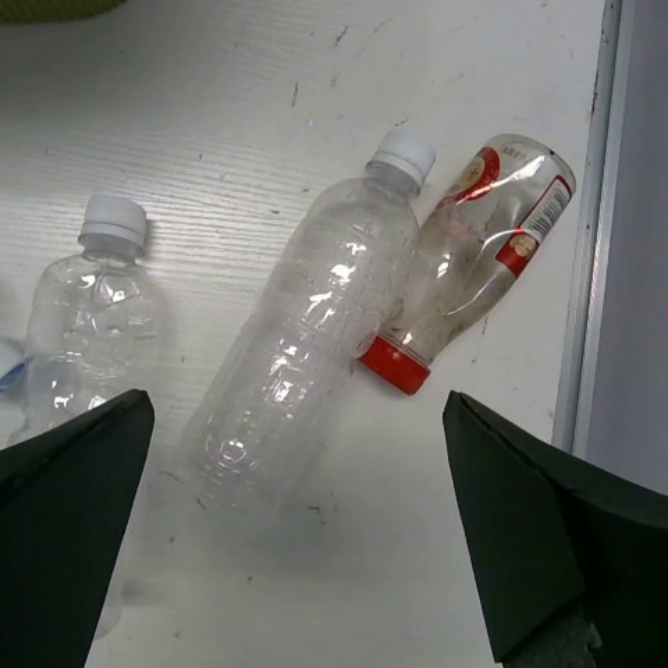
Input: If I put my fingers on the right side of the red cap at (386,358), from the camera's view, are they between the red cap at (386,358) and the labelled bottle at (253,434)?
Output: no
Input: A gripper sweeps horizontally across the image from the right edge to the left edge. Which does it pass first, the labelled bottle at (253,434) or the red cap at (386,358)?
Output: the red cap
